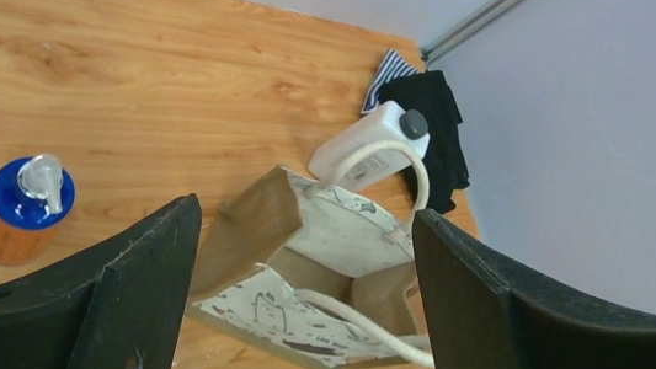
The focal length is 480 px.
end effector approach distance the white bottle seen at column 389, row 122 = 31.7 cm
the big orange bottle seen at column 33, row 192 offset from gripper (L/R) = Left 18.6 cm
fingertips to the dark cap seen at column 414, row 124 along approach axis = 31.5 cm
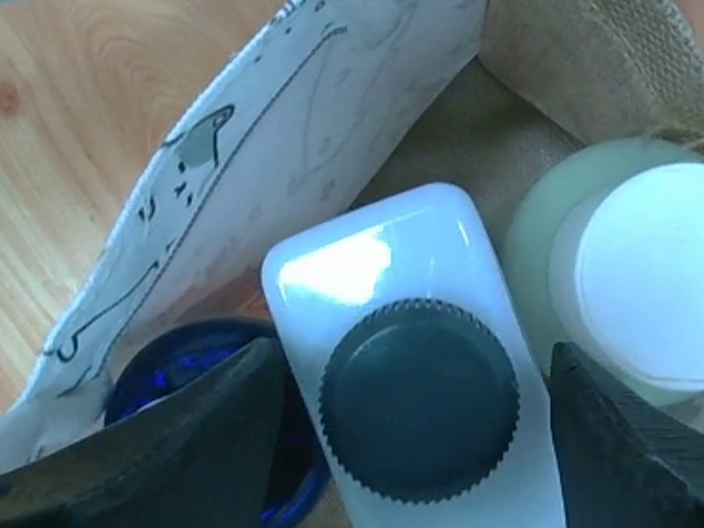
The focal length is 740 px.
end effector approach distance the white bottle seen at column 648, row 257 = 1.6 cm
the black cap seen at column 420, row 386 offset from gripper (L/R) = Right 0.2 cm
